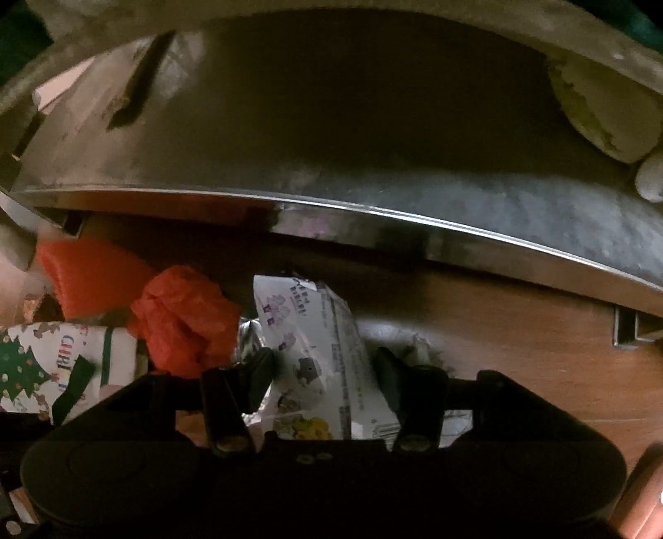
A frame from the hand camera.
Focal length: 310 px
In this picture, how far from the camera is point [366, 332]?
about 19.3cm
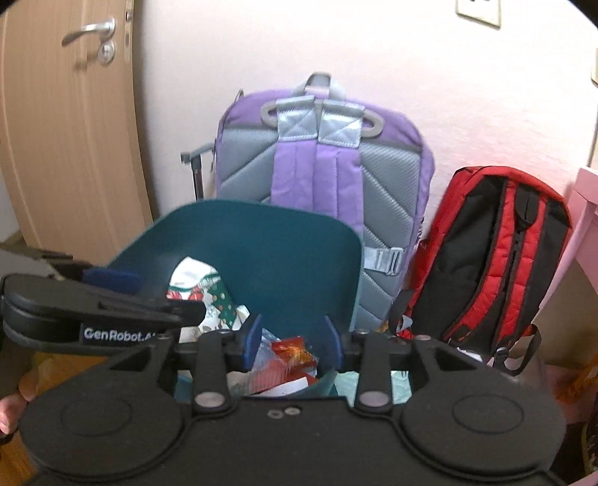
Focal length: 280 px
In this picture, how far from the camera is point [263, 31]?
about 40.5cm
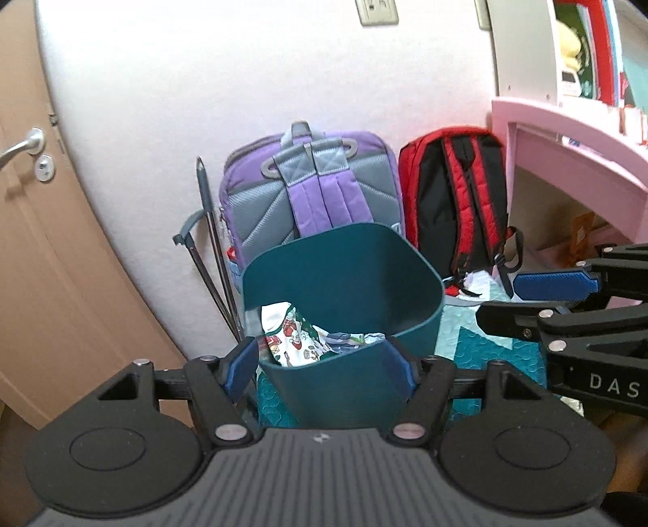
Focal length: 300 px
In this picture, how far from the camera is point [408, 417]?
about 6.4cm
